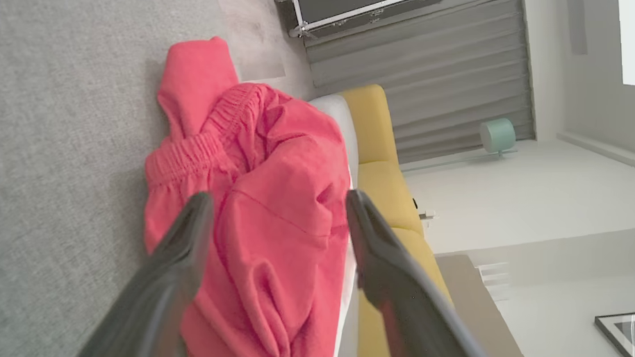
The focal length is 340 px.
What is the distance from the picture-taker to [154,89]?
196mm

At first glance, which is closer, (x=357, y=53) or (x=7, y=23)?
(x=7, y=23)

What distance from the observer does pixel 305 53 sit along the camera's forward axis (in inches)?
126.85

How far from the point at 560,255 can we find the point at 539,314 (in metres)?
0.354

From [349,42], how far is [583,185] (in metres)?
2.239

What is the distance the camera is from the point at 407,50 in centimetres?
339.1

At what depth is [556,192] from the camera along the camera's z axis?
239.3 centimetres

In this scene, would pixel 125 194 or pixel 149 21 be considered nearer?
pixel 125 194

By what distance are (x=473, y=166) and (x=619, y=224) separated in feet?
4.528

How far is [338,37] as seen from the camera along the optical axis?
11.133ft

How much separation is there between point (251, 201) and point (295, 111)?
0.081 metres

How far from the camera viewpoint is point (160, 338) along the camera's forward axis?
0.061 m

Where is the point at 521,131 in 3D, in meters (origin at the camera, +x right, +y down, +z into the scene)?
(2.003, -0.466, 3.574)

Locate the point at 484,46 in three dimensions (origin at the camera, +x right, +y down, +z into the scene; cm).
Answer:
(155.8, -124.5, 334.3)

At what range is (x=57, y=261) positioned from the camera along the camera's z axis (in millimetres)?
119

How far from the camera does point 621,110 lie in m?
2.729

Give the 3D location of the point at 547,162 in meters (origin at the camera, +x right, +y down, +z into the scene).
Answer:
(1.855, -0.133, 2.944)

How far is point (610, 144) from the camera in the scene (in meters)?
2.856

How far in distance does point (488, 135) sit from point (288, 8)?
2014 millimetres

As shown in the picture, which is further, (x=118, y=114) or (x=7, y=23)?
(x=118, y=114)

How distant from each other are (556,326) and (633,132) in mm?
1839

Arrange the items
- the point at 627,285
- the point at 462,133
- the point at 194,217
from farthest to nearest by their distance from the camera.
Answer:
the point at 462,133 > the point at 627,285 > the point at 194,217

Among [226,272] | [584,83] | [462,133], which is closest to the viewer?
[226,272]
